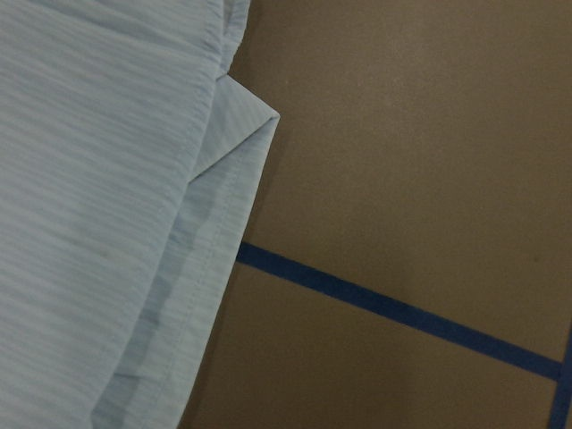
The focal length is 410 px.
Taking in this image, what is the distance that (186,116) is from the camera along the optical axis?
0.639 feet

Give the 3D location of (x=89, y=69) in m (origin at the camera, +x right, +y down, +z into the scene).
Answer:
(-0.091, -0.067, 0.191)

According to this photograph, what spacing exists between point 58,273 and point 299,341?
0.359 ft

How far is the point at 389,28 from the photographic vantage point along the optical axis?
0.722 feet

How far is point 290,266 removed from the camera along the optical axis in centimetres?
19.4

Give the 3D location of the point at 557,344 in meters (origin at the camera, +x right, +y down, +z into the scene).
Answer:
(0.140, 0.068, 0.213)

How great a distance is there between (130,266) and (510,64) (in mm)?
226

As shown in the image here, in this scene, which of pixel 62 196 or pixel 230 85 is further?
pixel 230 85

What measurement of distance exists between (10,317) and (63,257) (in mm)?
31

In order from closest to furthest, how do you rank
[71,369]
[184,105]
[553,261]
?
[71,369]
[184,105]
[553,261]

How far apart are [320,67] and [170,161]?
0.089 m

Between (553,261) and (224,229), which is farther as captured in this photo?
(553,261)

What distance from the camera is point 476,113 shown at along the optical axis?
22.2cm

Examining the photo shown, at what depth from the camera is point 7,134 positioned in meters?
0.175

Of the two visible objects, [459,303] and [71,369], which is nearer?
[71,369]

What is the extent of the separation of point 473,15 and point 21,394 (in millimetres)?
288

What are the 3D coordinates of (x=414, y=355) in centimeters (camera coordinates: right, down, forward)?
(6.1, 6.8, 19.9)

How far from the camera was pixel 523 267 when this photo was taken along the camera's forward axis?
21.6cm

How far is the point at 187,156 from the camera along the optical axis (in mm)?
192

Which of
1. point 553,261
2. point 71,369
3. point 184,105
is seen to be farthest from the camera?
point 553,261

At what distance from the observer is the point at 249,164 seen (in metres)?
0.197

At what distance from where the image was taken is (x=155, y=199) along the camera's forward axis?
0.614 ft

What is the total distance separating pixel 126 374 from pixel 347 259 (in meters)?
0.110
